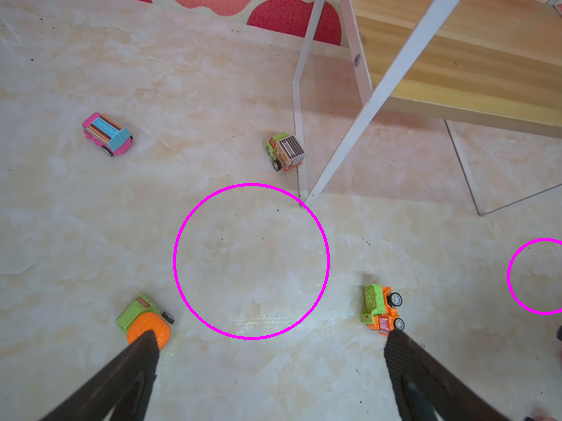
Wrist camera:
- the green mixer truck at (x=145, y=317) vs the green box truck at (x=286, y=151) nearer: green mixer truck
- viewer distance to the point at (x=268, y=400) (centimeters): 21.7
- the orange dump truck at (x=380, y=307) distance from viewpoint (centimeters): 24.7
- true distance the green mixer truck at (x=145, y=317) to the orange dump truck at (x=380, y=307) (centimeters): 21.9
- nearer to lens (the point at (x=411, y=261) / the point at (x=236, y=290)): point at (x=236, y=290)
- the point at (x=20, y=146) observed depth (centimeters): 24.2
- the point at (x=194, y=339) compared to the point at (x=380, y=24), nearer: point at (x=380, y=24)
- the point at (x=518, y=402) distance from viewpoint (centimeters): 27.3
